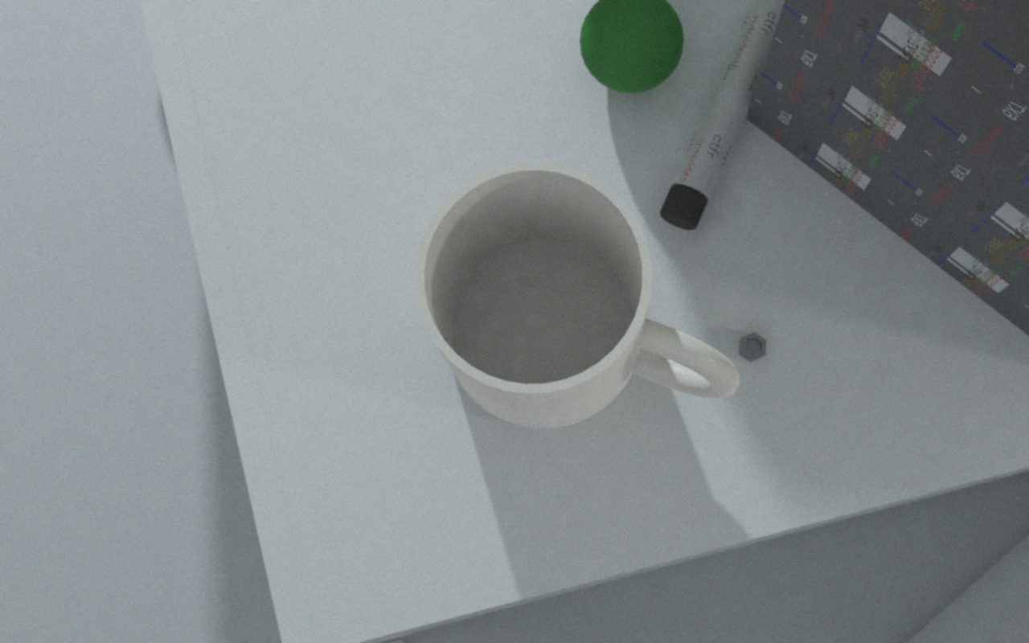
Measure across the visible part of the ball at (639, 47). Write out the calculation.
True size ≈ 3.8 cm
Endpoints: (580, 47), (682, 47)
Size in pixels = 682 - 580 = 102 px
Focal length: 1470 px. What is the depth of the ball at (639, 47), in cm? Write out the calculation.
Distance from the camera = focal length * true size / size in pixels = 1470 * 3.8 / 102 = 54.8 cm
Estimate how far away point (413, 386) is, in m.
0.56
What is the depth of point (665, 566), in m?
0.82
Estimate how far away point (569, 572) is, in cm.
54.8
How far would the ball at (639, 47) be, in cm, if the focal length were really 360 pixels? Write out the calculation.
Distance from the camera = focal length * true size / size in pixels = 360 * 3.8 / 102 = 13.4 cm
